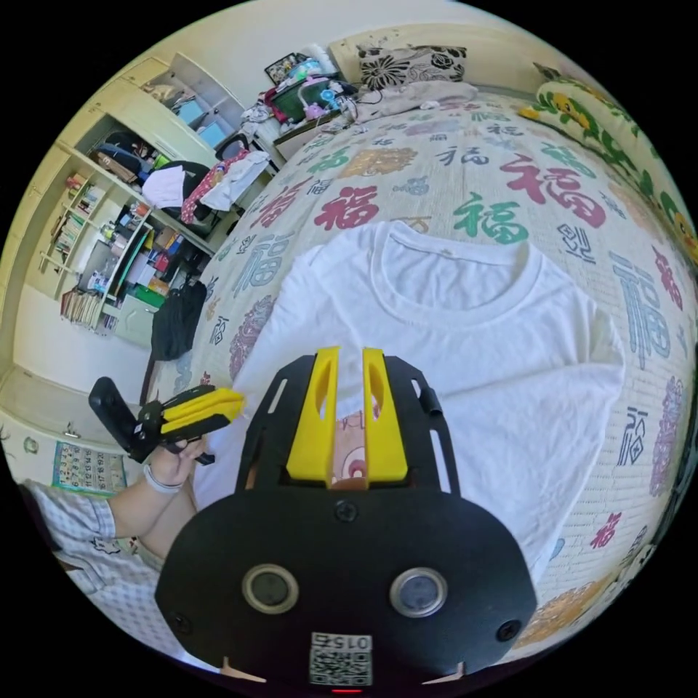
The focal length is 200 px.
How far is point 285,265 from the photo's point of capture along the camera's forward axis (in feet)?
0.970

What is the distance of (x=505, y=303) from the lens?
0.486 feet

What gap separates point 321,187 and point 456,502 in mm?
505

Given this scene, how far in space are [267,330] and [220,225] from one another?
1924mm

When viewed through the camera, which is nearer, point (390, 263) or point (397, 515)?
point (397, 515)

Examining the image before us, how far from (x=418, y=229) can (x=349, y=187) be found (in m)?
0.197

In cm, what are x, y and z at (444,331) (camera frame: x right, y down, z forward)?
(8.3, -2.0, 16.7)

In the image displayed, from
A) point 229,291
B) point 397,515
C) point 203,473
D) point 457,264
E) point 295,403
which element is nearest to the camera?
point 397,515

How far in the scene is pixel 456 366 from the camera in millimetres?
156

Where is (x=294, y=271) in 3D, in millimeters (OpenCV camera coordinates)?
(-83, -122, 280)

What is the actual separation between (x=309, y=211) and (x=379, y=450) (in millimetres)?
403

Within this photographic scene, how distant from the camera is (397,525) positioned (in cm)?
4.1

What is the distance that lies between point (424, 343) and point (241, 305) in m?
0.301

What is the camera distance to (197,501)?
0.827 feet

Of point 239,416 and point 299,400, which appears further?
point 239,416

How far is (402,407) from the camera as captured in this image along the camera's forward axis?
80mm

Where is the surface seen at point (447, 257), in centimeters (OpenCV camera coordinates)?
(10.1, -10.1, 18.4)

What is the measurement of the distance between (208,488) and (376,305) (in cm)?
37.8

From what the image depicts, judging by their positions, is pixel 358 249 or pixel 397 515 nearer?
pixel 397 515

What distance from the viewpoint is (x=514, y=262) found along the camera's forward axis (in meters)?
0.151

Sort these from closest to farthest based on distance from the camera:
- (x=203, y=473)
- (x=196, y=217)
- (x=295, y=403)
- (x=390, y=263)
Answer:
(x=295, y=403) < (x=390, y=263) < (x=203, y=473) < (x=196, y=217)

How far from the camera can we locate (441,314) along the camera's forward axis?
172mm

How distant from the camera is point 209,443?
0.267 meters
